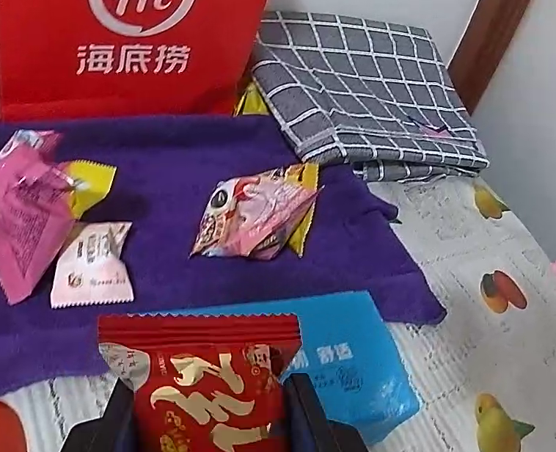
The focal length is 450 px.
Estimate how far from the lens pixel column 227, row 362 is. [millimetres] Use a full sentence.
Seen from the camera, pixel column 227, row 362 lies at a depth of 102 mm.
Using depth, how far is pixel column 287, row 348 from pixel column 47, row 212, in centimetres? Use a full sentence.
The Euclidean distance from pixel column 287, row 348 to pixel column 47, row 212 measures 20.8 cm.
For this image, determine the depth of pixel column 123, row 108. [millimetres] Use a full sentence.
The range from the camera to pixel column 123, row 108 is 376 mm.
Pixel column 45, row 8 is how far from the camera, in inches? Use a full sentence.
Relative to the camera, pixel column 45, row 8 sits at a depth of 10.9 in.
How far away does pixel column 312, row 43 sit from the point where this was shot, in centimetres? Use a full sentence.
The distance from the camera to pixel column 312, row 43 is 51.7 cm.
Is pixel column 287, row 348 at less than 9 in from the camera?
yes
